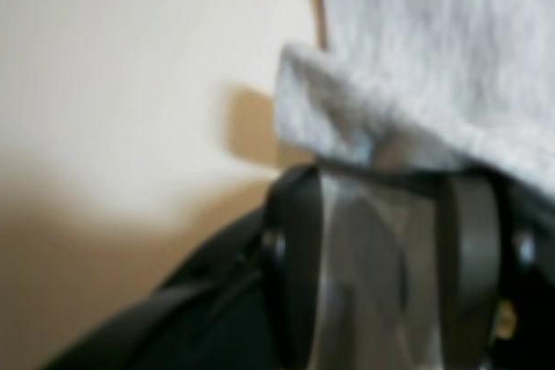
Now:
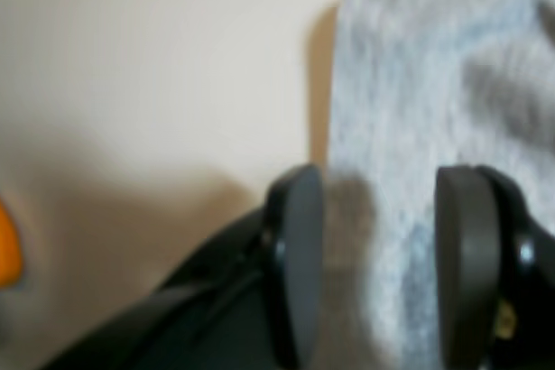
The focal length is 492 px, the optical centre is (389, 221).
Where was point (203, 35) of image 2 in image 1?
[23, 146]
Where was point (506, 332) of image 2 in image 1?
on the gripper
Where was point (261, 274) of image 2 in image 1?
on the gripper
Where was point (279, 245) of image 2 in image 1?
on the gripper
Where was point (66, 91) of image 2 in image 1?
out of view
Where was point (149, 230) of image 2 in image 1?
out of view
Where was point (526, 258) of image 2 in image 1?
on the gripper
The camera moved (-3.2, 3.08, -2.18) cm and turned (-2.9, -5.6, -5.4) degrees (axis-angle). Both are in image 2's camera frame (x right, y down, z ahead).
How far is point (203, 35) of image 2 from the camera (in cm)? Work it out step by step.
Match in image 1: (23, 146)
Lens distortion: small
Without the rotation = (23, 146) rotated by (2.9, 5.6, 5.4) degrees = (99, 96)
Disparity in x = 99 - 203 = -104 px
Pixels from centre = 99 - 389 = -290 px
Depth = (focal length × move right - pixels from centre × move ahead) / disparity = (492 × (-3.2) - (-290) × (-2.18)) / (-104) = (-1574.4 - 632.2) / (-104) = -2206.6 / (-104) = 21.2 cm
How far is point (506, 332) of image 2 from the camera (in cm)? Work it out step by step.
Match in image 1: it moves with the camera, so can't triangulate
Estimated depth ≈ 9.2 cm
